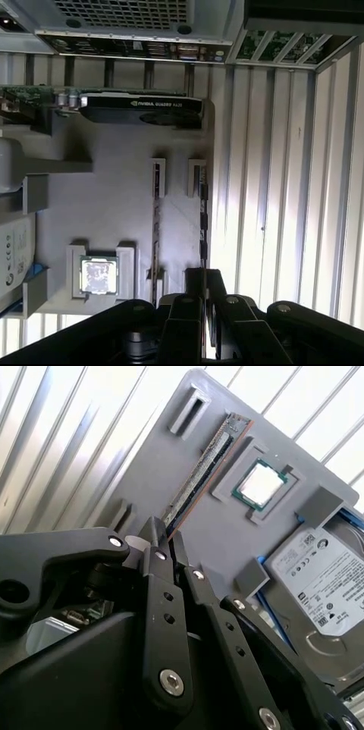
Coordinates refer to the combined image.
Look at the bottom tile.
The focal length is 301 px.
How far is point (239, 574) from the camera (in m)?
0.324
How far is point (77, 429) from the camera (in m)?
0.257
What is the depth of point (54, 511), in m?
0.293
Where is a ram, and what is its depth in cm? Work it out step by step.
Position in the image: (209, 467)
Edges: (167, 528), (242, 416)
Apparent span = √((242 − 167)² + (528 − 416)²) = 135 px
Actual span ≈ 6.1 cm
Distance = focal length × actual span ÷ apparent span = 301 × 6.1 ÷ 135 = 13.6 cm
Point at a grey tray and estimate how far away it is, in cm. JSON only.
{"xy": [156, 457], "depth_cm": 26.5}
